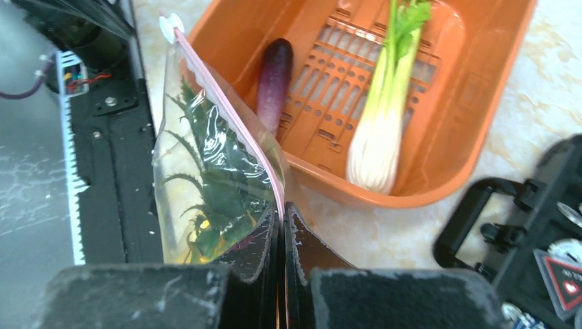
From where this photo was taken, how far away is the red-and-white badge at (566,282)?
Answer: 31.0 centimeters.
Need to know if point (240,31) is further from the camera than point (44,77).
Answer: No.
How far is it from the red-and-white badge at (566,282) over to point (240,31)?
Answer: 44.7 centimeters.
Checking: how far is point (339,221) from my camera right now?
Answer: 38.8 centimeters.
